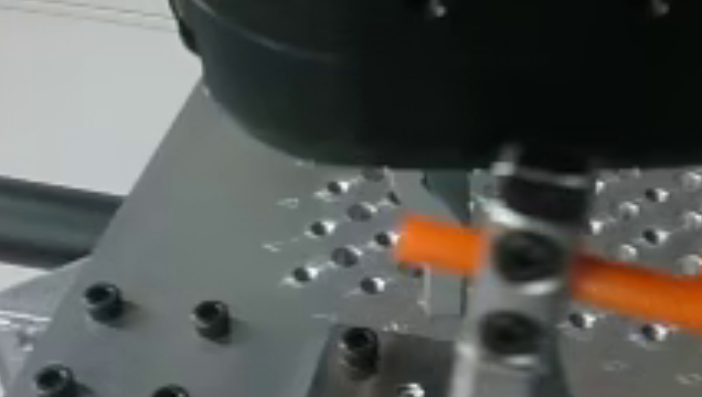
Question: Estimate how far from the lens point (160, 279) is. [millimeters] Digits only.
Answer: 290

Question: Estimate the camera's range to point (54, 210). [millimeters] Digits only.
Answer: 353

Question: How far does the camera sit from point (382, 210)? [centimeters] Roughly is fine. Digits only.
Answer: 31

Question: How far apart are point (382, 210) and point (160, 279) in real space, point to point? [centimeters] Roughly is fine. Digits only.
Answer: 7

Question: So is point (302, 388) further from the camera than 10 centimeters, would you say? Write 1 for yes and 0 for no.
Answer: 1

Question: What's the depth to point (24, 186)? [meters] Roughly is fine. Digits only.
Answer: 0.36

